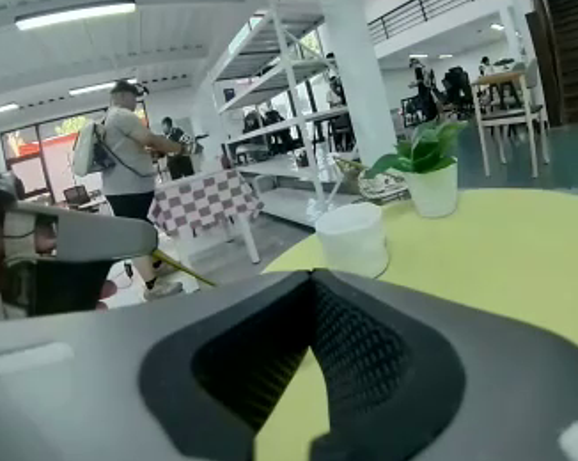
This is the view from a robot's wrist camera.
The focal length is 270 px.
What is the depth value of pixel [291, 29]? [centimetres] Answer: 186.3 centimetres
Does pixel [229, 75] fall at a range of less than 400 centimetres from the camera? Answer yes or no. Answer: yes
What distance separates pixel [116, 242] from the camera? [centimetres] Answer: 16.7 centimetres
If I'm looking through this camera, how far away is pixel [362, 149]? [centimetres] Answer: 191.9 centimetres
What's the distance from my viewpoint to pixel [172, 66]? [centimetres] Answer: 444.2 centimetres
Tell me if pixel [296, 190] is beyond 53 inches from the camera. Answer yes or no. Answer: yes
